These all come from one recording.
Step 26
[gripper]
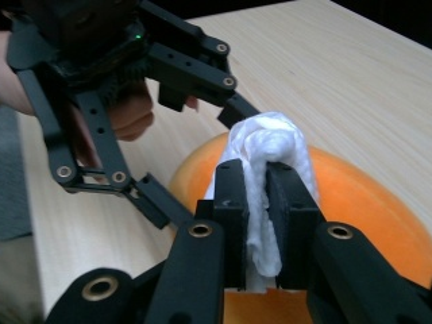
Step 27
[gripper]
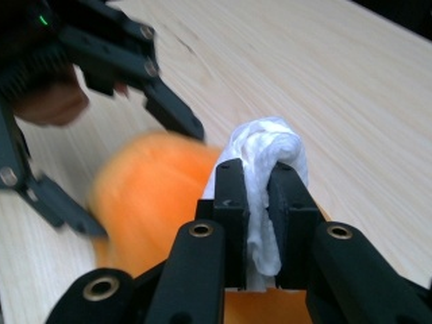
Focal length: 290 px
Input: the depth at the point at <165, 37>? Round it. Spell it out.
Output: forty-two centimetres
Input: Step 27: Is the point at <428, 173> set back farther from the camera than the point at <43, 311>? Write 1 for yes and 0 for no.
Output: 1
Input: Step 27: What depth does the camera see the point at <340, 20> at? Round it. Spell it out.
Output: forty-seven centimetres
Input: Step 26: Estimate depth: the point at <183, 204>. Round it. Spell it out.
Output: thirteen centimetres
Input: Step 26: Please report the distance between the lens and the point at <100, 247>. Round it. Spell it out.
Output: twenty-three centimetres
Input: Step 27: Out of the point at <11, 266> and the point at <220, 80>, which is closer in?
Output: the point at <11, 266>
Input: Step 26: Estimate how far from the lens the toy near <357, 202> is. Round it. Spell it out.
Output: eleven centimetres
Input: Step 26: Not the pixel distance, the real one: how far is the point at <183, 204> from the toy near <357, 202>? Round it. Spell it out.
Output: seven centimetres
